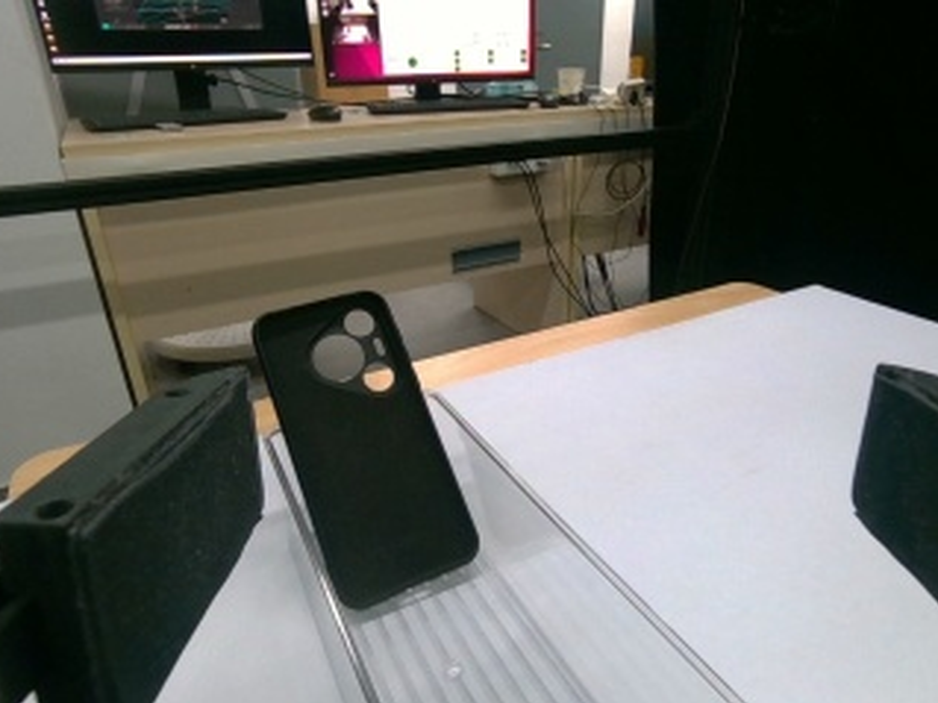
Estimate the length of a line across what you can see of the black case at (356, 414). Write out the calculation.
Physical size: about 16.3 cm
Opposite edges: (319, 303), (412, 582)
Size in the image = sqrt((412 - 319)^2 + (582 - 303)^2) = 294 px
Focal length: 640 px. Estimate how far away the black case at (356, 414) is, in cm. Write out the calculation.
Distance from the camera = focal length * physical size / size in the image = 640 * 16.3 / 294 = 35.5 cm
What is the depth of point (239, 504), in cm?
8.6
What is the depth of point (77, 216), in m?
1.226
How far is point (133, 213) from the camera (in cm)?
130.0
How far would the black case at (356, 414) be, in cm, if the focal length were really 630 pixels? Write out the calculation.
Distance from the camera = focal length * physical size / size in the image = 630 * 16.3 / 294 = 34.9 cm
